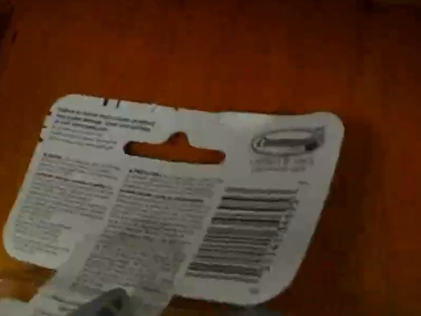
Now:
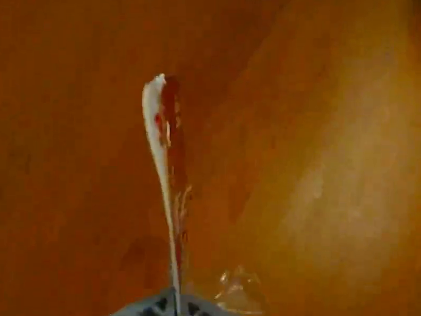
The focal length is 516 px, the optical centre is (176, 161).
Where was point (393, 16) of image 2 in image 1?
out of view
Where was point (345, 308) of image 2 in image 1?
out of view
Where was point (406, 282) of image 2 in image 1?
out of view
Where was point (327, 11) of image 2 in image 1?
out of view
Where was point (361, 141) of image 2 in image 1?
out of view
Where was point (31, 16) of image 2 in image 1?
out of view
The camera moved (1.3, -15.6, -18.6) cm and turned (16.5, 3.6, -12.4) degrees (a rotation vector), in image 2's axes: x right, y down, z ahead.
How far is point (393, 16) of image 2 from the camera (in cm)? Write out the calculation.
Match in image 1: out of view, so can't triangulate
Depth by eye ≈ 38.4 cm
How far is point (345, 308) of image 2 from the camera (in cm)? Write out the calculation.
Match in image 1: out of view, so can't triangulate
Depth by eye ≈ 27.4 cm
